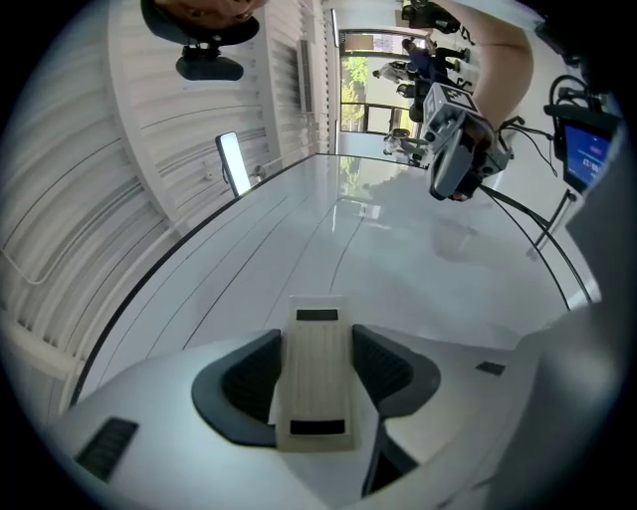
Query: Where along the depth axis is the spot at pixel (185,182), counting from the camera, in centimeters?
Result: 107.5 cm
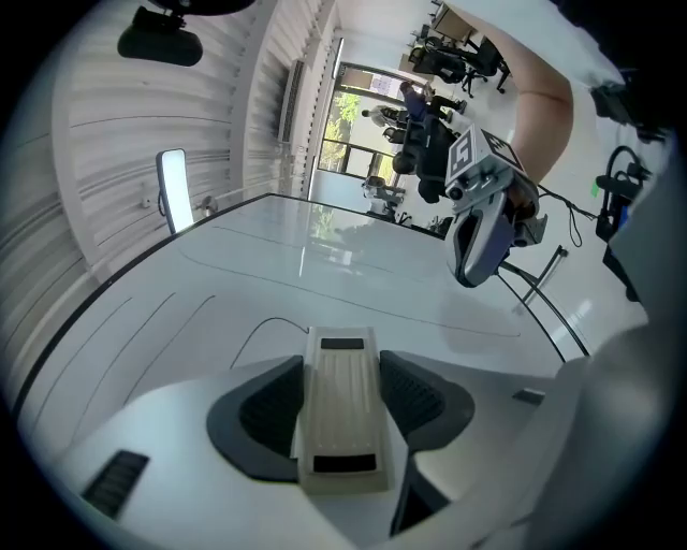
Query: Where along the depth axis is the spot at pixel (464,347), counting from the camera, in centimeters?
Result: 18.9 cm
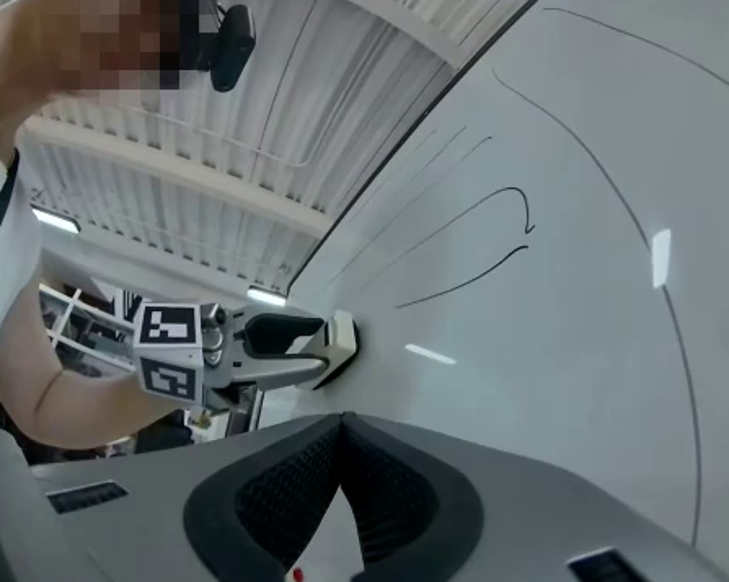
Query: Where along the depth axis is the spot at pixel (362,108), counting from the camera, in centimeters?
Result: 131.6 cm
